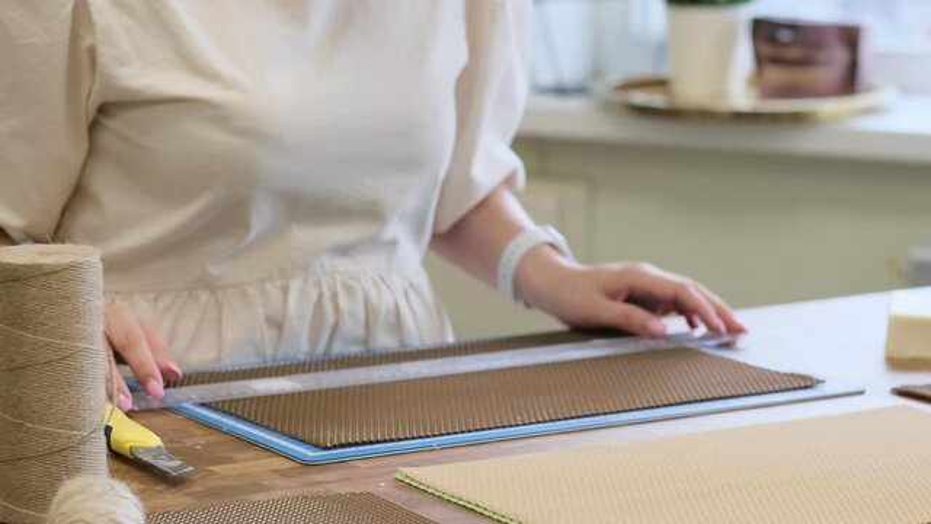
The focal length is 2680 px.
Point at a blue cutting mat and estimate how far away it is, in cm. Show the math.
Pixel: (504, 433)
Endpoints: (172, 409), (858, 392)
Span in the image = √((858 - 172)² + (409 - 392)²) = 686 px
Actual span ≈ 41.9 cm
Distance from the camera = focal length × actual span / span in the image = 2680 × 41.9 / 686 = 163.7 cm
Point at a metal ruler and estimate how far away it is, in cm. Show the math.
Pixel: (421, 368)
Endpoints: (133, 403), (730, 338)
Span in the image = √((730 - 133)² + (403 - 338)²) = 601 px
Actual span ≈ 39.9 cm
Distance from the camera = focal length × actual span / span in the image = 2680 × 39.9 / 601 = 177.9 cm
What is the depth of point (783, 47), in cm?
272.9
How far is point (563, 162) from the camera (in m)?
2.959
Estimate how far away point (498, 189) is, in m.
2.082
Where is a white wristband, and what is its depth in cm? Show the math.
Pixel: (521, 251)
Endpoints: (498, 288), (554, 227)
Span in the image = √((554 - 498)² + (288 - 227)²) = 83 px
Actual span ≈ 6.3 cm
Distance from the camera = focal length × actual span / span in the image = 2680 × 6.3 / 83 = 203.4 cm
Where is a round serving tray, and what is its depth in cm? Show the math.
Pixel: (749, 109)
Endpoints: (595, 95), (886, 101)
Span in the image = √((886 - 595)² + (101 - 95)²) = 291 px
Actual span ≈ 29.6 cm
Distance from the camera = focal length × actual span / span in the image = 2680 × 29.6 / 291 = 272.6 cm
